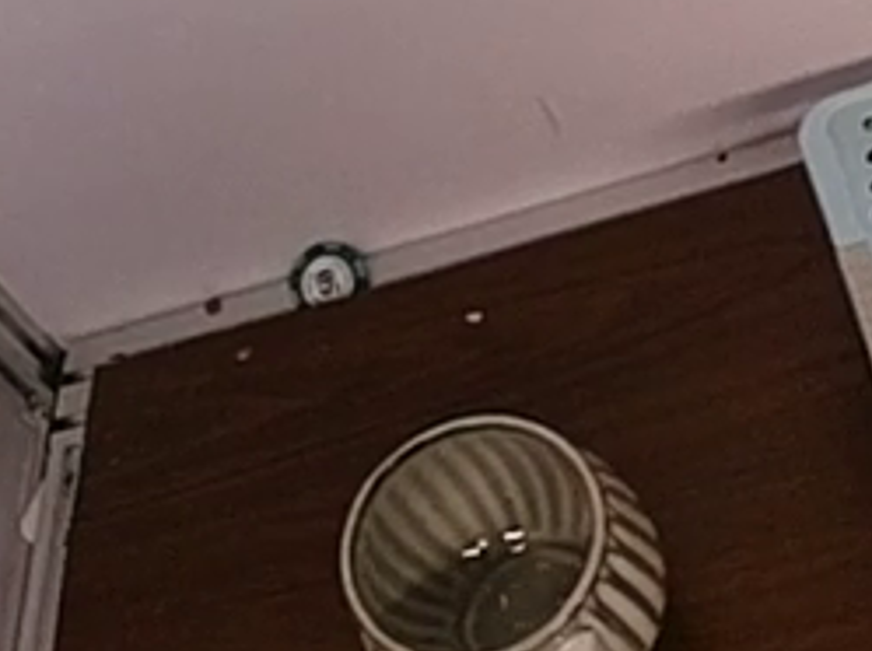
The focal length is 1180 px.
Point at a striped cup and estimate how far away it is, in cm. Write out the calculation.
Location: (499, 554)
Endpoints: (350, 603), (665, 582)
Size in pixels = sqrt((665 - 350)^2 + (603 - 582)^2) = 316 px
True size ≈ 9.7 cm
Depth = focal length * true size / size in pixels = 1180 * 9.7 / 316 = 36.2 cm
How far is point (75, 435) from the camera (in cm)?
57.0
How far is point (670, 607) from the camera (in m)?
0.386
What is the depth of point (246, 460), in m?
0.501
